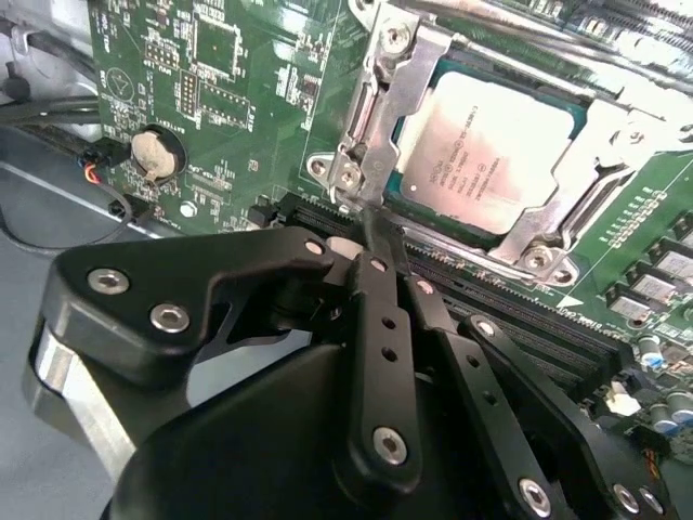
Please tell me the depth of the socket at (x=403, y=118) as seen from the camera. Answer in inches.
5.1 inches
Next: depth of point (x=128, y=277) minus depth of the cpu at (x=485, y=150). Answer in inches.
-1.9 inches
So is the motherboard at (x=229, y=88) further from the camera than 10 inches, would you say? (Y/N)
N
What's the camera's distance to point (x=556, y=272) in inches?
5.9 inches
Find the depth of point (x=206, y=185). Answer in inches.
7.1 inches
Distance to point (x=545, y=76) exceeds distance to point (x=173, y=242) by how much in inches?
0.8 inches
